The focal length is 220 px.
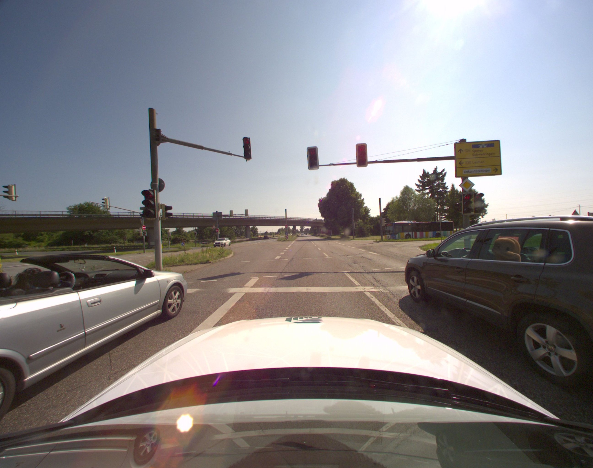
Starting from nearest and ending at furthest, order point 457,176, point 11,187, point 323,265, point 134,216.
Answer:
point 323,265
point 457,176
point 11,187
point 134,216

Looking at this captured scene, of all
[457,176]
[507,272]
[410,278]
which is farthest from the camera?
[457,176]

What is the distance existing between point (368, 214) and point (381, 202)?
21.0m

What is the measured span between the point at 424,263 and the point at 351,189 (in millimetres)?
51657

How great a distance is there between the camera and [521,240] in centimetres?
263

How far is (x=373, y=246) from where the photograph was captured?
2305 centimetres

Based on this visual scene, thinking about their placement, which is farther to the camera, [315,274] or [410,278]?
[315,274]

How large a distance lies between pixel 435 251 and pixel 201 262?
11104 mm

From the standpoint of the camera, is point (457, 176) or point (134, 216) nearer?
point (457, 176)

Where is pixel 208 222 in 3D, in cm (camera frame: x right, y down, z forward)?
(-2556, -297, 6171)

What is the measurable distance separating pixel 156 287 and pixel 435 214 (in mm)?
66093

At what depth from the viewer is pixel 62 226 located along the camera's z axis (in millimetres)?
40726

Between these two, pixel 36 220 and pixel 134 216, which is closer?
pixel 36 220

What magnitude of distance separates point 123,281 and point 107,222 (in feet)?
182

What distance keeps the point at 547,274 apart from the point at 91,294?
16.6 ft

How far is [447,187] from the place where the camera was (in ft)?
191

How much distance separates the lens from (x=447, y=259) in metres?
3.79

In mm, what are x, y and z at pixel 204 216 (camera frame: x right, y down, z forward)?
(-25336, -4207, 58592)

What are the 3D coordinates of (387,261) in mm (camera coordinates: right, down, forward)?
(4345, 1449, 11099)

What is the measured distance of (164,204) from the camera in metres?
9.12

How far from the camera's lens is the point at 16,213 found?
34.9 metres

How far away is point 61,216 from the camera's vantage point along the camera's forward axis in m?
39.2

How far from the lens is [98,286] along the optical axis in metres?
3.49
